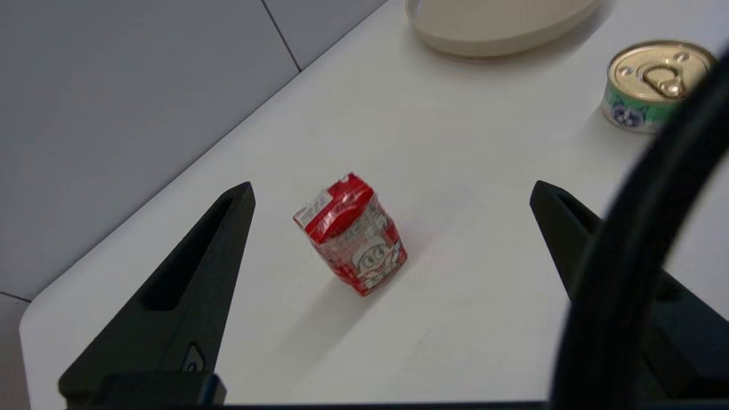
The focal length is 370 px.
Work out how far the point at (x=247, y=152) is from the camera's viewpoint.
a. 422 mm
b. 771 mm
a. 422 mm
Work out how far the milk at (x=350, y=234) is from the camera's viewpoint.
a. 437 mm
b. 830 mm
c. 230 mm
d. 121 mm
c. 230 mm
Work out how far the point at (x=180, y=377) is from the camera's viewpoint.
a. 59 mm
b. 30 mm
a. 59 mm
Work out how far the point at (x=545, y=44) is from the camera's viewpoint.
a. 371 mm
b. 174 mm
a. 371 mm
